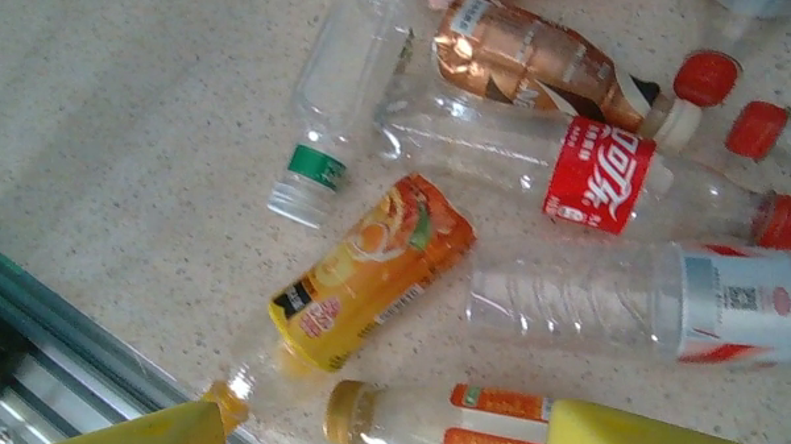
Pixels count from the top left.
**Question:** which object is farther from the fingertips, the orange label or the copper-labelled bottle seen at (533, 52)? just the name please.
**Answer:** The copper-labelled bottle.

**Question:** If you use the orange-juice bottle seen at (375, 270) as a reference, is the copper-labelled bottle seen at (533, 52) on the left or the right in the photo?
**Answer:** Right.

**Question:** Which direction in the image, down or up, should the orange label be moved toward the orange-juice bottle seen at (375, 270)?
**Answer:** Up.

